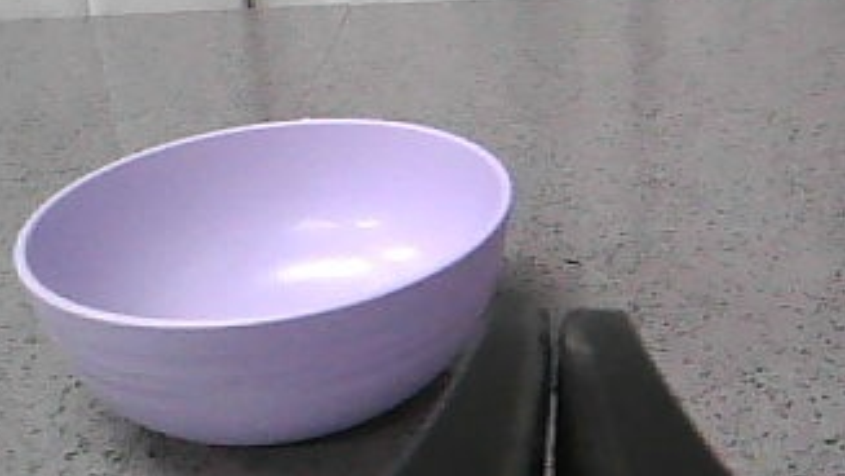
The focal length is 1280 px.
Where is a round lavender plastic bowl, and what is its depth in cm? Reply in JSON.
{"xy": [267, 270], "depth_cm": 40.5}
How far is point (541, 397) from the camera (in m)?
0.099
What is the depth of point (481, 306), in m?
0.349
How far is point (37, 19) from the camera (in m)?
0.787
